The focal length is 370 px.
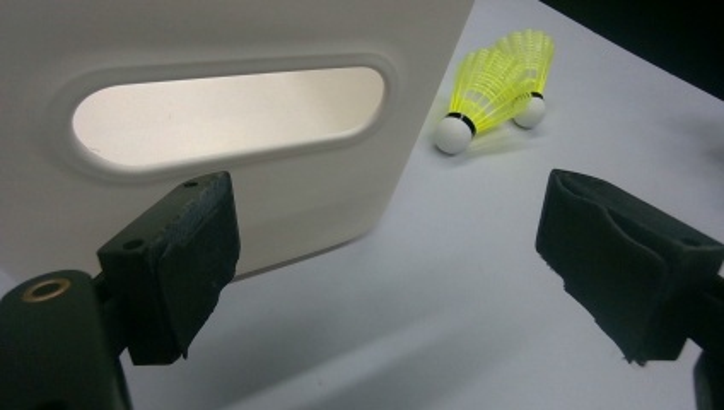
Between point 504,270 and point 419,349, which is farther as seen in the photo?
point 504,270

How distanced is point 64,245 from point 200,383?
0.08m

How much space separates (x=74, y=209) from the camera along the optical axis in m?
0.10

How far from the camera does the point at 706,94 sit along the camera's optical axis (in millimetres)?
478

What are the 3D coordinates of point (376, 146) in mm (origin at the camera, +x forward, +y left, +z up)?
(147, -6, 23)

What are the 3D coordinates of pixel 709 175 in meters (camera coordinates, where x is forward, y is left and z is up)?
(0.332, -0.316, 0.026)

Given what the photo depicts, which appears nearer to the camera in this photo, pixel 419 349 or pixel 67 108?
pixel 67 108

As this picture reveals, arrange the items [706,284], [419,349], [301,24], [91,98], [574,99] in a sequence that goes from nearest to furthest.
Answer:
[706,284], [301,24], [419,349], [91,98], [574,99]

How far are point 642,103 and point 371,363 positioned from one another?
0.45 metres

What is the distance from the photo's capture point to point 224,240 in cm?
8.9

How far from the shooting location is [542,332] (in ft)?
0.61

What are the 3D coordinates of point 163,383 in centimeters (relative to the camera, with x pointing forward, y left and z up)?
(14.1, 7.6, -6.9)

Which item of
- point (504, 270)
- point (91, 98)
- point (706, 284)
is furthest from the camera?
point (91, 98)

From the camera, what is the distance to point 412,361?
6.44 inches

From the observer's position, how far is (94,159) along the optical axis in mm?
92

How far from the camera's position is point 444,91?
13.33 inches

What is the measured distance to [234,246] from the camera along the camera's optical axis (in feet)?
0.31

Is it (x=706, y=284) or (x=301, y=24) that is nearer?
(x=706, y=284)

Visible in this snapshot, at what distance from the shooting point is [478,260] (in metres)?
0.21

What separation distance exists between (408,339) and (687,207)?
270mm

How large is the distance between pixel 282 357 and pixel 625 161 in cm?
32.9

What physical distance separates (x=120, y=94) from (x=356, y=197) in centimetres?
18.7

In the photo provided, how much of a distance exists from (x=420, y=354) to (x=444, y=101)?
0.753 ft
